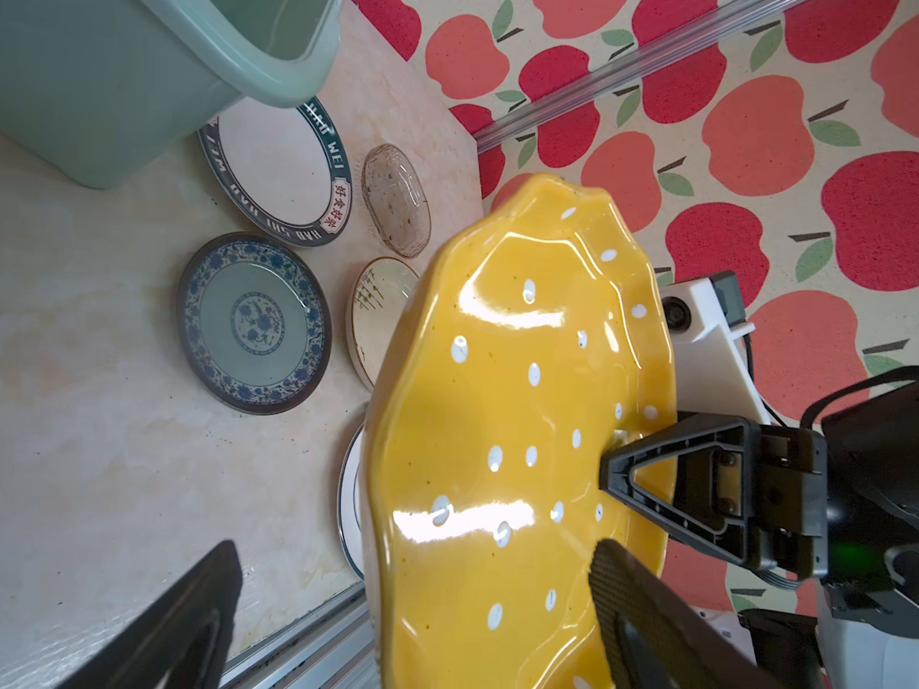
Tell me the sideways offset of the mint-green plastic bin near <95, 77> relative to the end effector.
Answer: Close to 146mm left.
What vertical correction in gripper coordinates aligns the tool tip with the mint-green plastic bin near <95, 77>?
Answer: It's 108mm up.
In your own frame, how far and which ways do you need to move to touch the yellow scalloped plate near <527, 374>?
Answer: Estimate: 43mm right, 10mm up and 63mm forward.
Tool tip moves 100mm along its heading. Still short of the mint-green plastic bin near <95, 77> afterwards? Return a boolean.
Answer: true
